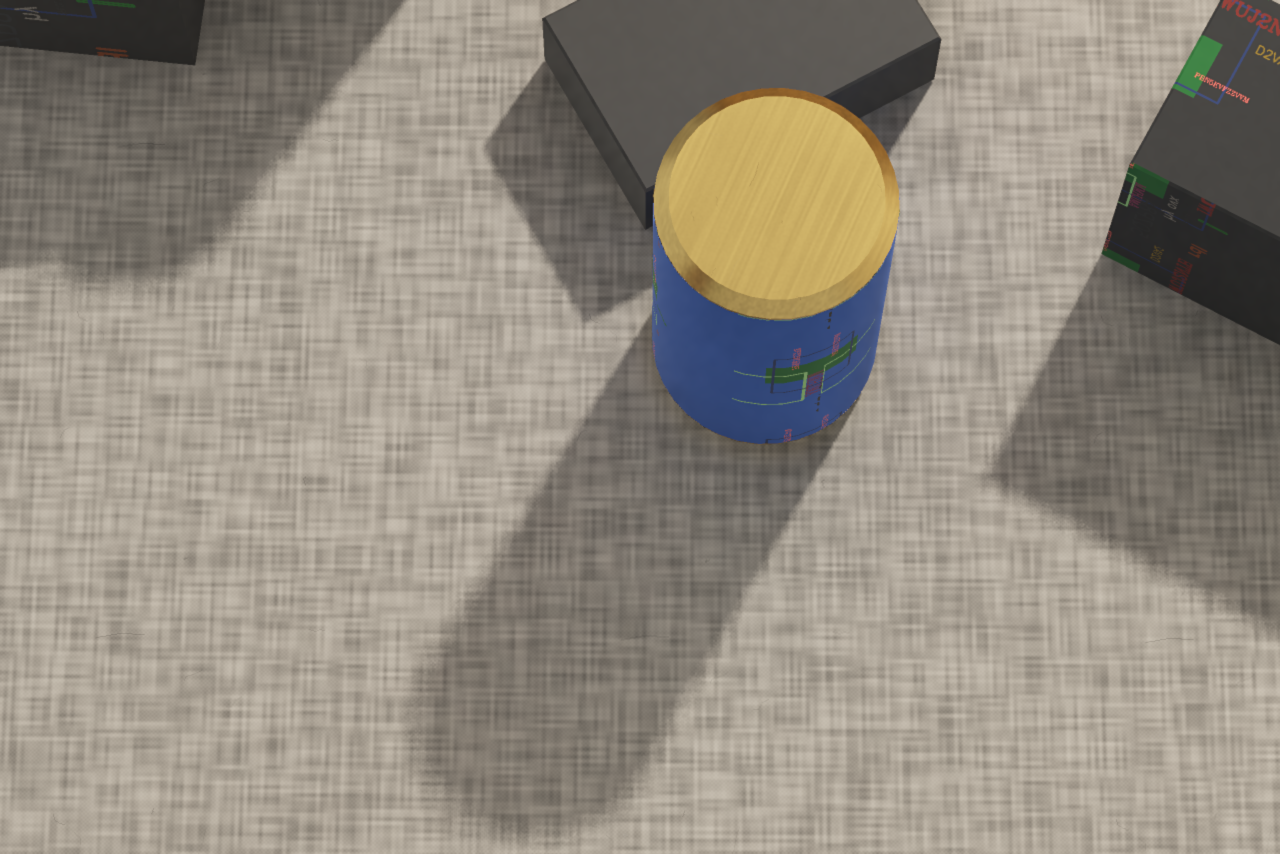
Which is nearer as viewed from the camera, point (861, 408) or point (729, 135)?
point (729, 135)

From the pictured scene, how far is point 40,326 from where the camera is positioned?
1.229m

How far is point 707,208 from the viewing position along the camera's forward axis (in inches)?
43.73

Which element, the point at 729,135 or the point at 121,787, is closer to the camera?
the point at 729,135

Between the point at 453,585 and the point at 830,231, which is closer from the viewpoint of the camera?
the point at 830,231

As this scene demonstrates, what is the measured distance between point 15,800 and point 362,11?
26.1 cm

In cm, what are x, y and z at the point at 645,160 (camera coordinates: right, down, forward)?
(0.2, -7.7, 121.0)

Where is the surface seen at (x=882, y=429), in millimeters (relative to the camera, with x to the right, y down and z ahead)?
(71, 1, 1220)

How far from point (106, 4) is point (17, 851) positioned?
247 millimetres

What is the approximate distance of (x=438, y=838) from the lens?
118.4 centimetres

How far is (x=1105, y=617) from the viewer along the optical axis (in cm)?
120.3

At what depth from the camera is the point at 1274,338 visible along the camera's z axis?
1224 mm

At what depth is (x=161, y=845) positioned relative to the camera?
46.59 inches

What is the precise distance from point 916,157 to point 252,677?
0.252m

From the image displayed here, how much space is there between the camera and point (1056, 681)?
1.198 meters

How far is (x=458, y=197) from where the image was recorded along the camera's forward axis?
1242 mm

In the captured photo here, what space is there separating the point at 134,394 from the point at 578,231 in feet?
0.459
